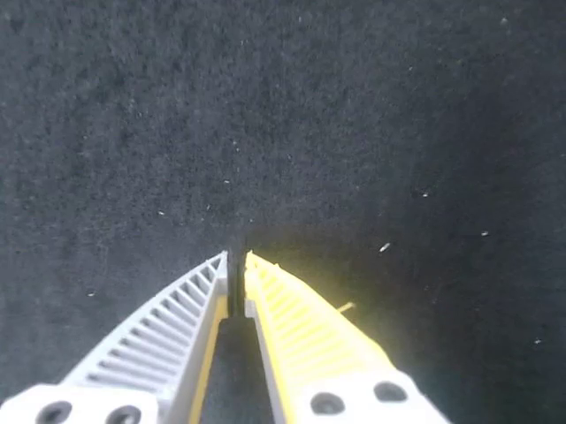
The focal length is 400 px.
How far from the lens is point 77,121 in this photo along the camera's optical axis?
147mm

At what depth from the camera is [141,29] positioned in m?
0.154

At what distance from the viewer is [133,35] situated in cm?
15.3

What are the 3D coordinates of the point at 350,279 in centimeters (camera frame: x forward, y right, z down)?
(14.0, 2.7, 2.5)

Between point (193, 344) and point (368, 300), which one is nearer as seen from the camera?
point (193, 344)

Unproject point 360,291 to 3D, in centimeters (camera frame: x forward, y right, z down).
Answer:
(13.9, 3.0, 2.9)

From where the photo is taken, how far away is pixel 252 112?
0.148m

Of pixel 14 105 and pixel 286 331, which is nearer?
pixel 286 331

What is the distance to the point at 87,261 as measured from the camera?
0.465 feet

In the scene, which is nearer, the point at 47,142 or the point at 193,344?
the point at 193,344

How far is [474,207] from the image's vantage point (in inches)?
5.60

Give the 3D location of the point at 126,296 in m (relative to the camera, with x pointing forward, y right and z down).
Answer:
(0.141, -0.051, 0.031)

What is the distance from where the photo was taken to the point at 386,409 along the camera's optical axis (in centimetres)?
7.1

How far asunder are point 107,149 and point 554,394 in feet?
0.573

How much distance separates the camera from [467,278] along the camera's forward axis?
0.139m

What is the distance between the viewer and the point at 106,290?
0.141 m

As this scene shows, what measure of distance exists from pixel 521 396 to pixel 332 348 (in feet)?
0.290

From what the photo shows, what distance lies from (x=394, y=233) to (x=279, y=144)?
0.170ft

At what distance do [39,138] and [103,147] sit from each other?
2.3cm

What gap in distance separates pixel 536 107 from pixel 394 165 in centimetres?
5.7

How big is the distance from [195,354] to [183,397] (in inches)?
0.43
